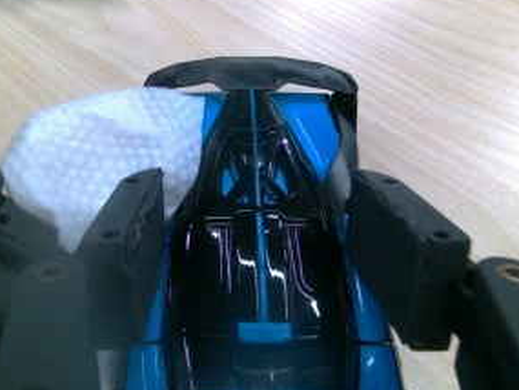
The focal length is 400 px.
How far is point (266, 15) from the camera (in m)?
0.201
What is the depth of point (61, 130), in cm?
10.9
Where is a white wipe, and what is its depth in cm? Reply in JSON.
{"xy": [95, 139], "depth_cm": 10.2}
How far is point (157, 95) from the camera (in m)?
0.123
